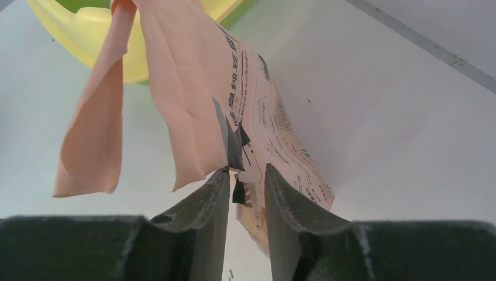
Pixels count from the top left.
Prompt: What left-right shift would put the TCP in line with the thin grey strip near 455,61? No need to be exact.
Response: right: 312 mm

Prompt: Distance from the jaw tips to the thin grey strip near 455,61 along the approach axis? No need to be exact.
Response: 247 mm

